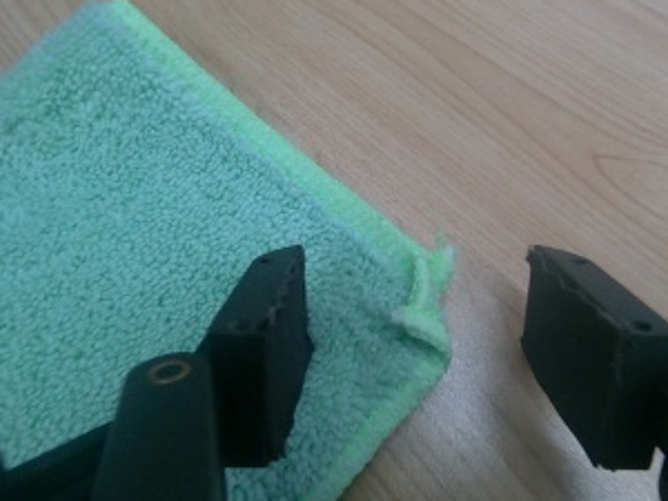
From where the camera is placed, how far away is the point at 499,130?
0.425ft

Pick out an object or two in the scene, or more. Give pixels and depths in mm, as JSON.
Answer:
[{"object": "towel", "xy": [105, 268], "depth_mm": 104}]

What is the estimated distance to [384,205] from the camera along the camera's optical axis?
4.86 inches

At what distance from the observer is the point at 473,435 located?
0.100 meters

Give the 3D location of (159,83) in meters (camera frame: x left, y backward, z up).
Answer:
(0.044, -0.127, 0.042)

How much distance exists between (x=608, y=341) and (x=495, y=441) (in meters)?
0.045

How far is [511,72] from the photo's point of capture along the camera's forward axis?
137mm

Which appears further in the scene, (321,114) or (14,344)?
(321,114)

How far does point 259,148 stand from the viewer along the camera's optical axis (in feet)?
0.377

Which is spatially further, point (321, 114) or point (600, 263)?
point (321, 114)

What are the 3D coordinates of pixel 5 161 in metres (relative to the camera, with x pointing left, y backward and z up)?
(0.076, -0.119, 0.021)

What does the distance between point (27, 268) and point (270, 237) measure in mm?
51

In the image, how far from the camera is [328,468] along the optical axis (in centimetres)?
8.5

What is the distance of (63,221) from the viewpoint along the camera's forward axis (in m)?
0.110

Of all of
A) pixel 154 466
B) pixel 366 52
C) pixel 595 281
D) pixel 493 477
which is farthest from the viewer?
pixel 366 52

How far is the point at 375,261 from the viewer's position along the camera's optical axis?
99mm

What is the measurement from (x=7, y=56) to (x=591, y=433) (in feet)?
0.596

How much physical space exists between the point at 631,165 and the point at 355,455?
10.2cm
